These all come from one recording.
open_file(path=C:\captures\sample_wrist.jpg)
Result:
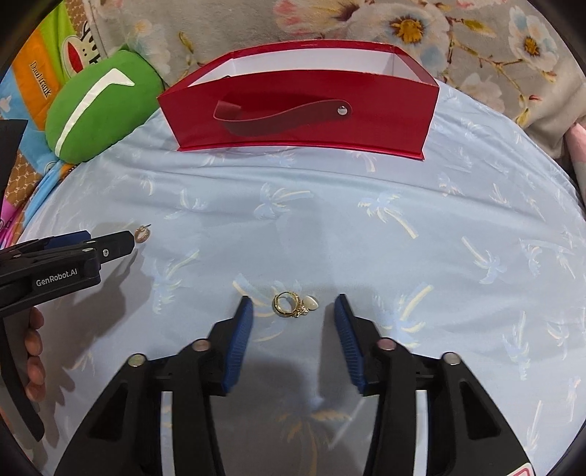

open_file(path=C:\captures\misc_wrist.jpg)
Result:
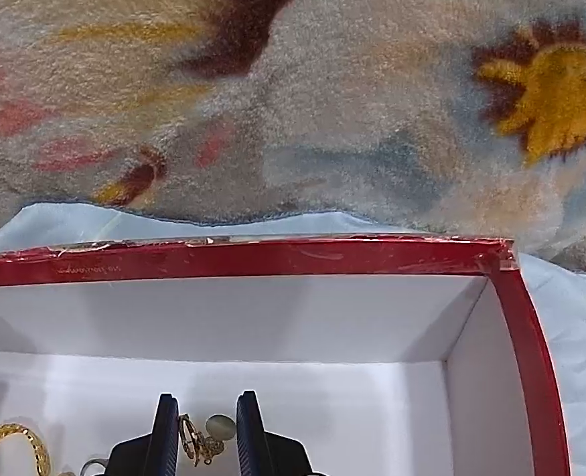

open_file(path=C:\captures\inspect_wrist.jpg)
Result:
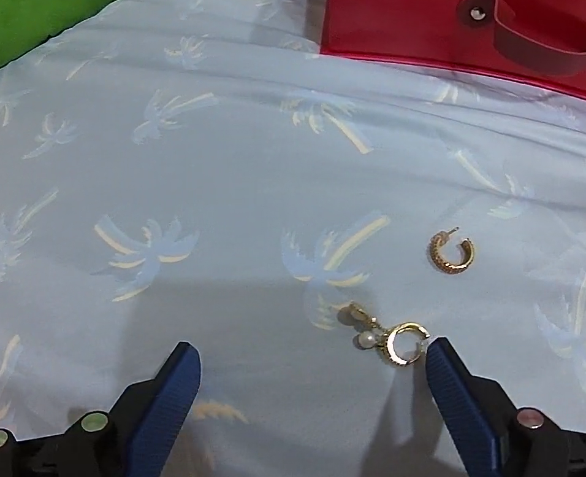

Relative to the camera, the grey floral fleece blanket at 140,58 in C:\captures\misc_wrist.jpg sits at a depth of 0.136 meters.
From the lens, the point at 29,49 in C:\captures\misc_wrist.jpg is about 0.124 meters away.
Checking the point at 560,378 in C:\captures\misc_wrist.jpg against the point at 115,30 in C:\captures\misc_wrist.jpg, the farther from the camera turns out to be the point at 560,378 in C:\captures\misc_wrist.jpg.
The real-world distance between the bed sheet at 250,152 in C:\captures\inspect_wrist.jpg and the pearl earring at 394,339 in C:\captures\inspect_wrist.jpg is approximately 0.109 meters.
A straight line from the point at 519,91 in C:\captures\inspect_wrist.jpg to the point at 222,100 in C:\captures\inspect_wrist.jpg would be 0.196 meters long.
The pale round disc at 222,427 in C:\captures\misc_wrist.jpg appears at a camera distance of 0.177 meters.
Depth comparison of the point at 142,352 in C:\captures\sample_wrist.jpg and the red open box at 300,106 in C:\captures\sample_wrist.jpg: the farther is the red open box at 300,106 in C:\captures\sample_wrist.jpg.
